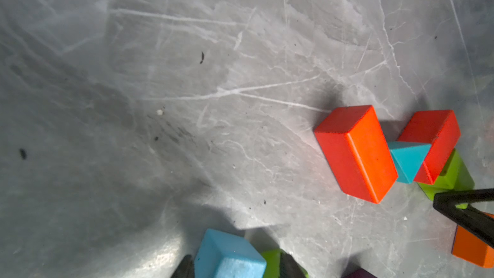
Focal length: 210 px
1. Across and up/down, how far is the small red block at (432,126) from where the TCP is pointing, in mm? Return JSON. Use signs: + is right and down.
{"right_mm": 166, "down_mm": -16}
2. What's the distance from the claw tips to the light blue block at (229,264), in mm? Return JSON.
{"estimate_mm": 9}
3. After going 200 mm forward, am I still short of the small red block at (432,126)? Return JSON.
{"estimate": false}
